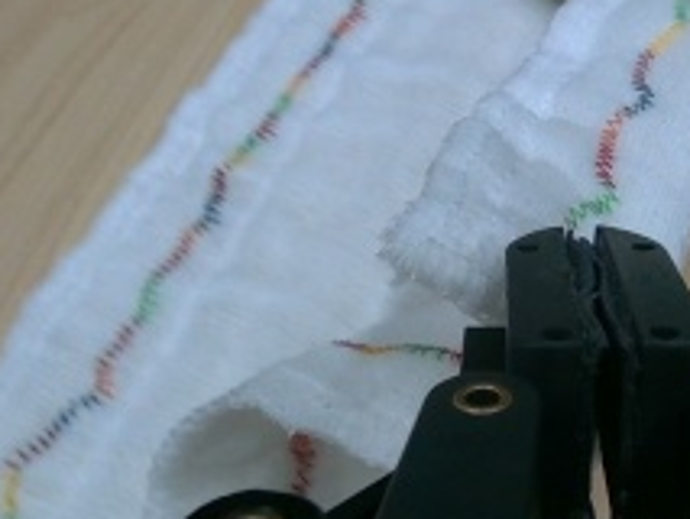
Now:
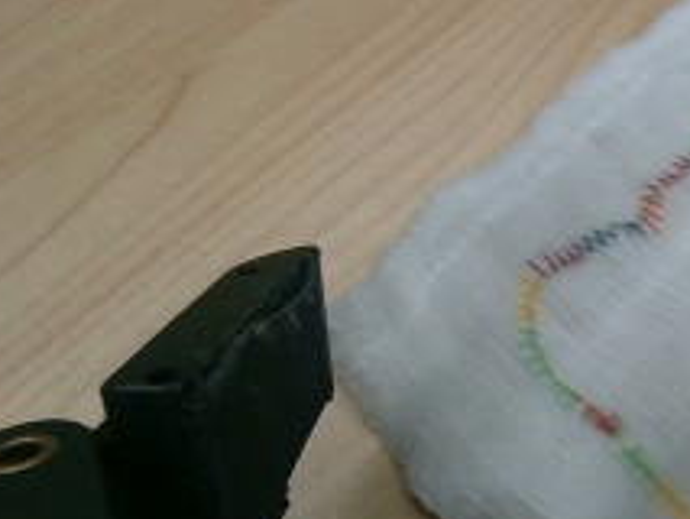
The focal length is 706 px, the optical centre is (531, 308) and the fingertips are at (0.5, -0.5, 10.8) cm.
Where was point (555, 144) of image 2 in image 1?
[19, 356]
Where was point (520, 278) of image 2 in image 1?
[0, 476]
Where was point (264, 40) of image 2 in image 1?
out of view
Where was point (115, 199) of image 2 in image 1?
out of view
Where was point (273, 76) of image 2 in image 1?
out of view
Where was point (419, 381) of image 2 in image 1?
out of view
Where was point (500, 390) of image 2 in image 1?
out of view
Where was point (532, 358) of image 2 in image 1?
out of view
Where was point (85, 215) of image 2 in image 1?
out of view
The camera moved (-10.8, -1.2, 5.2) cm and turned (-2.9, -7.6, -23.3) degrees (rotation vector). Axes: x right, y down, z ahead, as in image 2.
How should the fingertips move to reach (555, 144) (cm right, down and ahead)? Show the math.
Same point in image 1: (19, 356)
Lens distortion: small
Corrected for the turn = (19, 356) rotated by (2.9, 7.6, 23.3) degrees = (173, 146)
Disparity in x = 173 - 555 = -382 px
Pixels from centre = 173 - 531 = -358 px
Depth = (focal length · move right - pixels from centre · move ahead) / disparity = (706 · (-10.8) - (-358) · 5.2) / (-382) = (-7624.8 - (-1861.6)) / (-382) = -5763.2 / (-382) = 15.1 cm
Right of the camera = (x - centre x) · depth / focal length = (555 - 531) · 15.1 / 706 = 0.5 cm
Down from the camera = (y - centre y) · depth / focal length = (144 - 308) · 15.1 / 706 = -3.5 cm
From the fingertips = (right, down, depth) - fingertips = (0.5, -3.5, 15.1) - (0.5, -0.5, 10.8) = (0.0, -3.0, 4.3) cm
Is that point where the fingertips would close? no
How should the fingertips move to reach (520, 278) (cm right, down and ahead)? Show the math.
Same point in image 1: (0, 476)
Lens distortion: small
Corrected for the turn = (0, 476) rotated by (2.9, 7.6, 23.3) degrees = (120, 242)
Disparity in x = 120 - 520 = -400 px
Pixels from centre = 120 - 531 = -411 px
Depth = (focal length · move right - pixels from centre · move ahead) / disparity = (706 · (-10.8) - (-411) · 5.2) / (-400) = (-7624.8 - (-2137.2)) / (-400) = -5487.6 / (-400) = 13.7 cm
Right of the camera = (x - centre x) · depth / focal length = (520 - 531) · 13.7 / 706 = -0.2 cm
Down from the camera = (y - centre y) · depth / focal length = (278 - 308) · 13.7 / 706 = -0.6 cm
From the fingertips = (right, down, depth) - fingertips = (-0.2, -0.6, 13.7) - (0.5, -0.5, 10.8) = (-0.7, -0.1, 2.9) cm
Is that point where the fingertips would close? no
